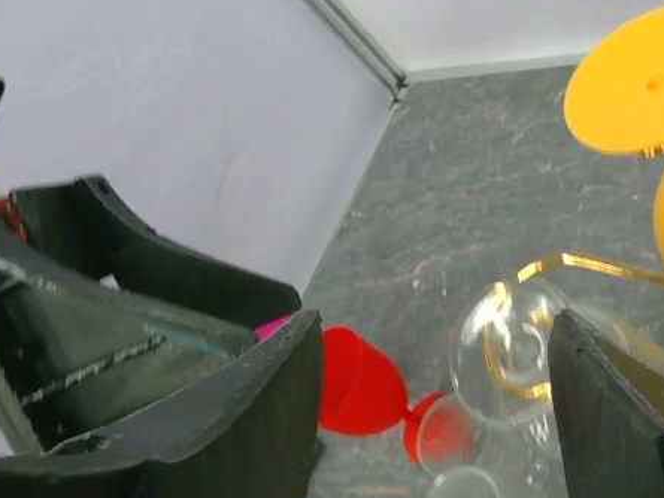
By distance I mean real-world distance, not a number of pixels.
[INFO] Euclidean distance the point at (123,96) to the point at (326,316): 35.6 cm
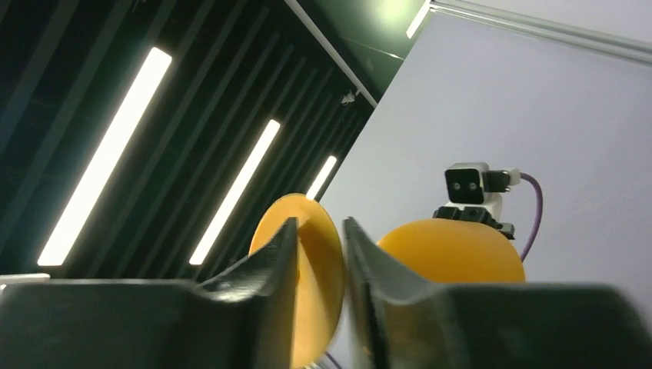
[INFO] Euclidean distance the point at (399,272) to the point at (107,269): 227.8 cm
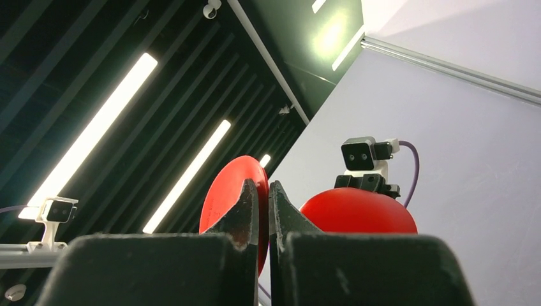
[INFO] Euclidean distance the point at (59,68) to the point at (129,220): 118.1 cm
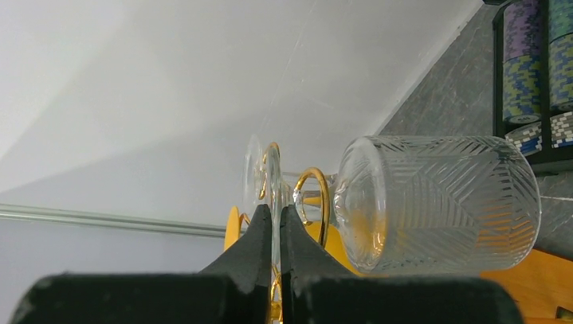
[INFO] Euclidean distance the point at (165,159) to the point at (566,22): 73.8 cm
